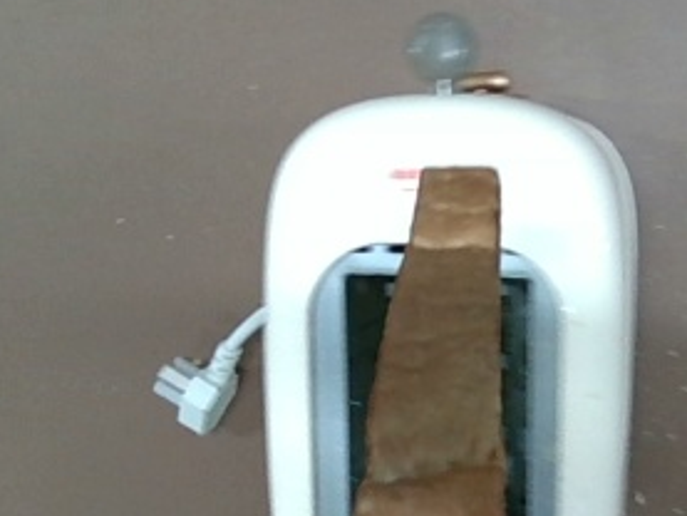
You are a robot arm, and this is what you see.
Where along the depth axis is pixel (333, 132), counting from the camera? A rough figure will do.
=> ~13 in
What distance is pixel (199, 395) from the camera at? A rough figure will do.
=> ~20 in
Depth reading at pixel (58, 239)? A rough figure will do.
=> ~21 in
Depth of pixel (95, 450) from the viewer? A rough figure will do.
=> ~22 in
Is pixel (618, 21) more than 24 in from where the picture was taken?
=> no
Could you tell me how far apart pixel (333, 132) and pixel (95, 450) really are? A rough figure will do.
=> ~12 in
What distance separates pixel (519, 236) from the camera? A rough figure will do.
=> ~12 in
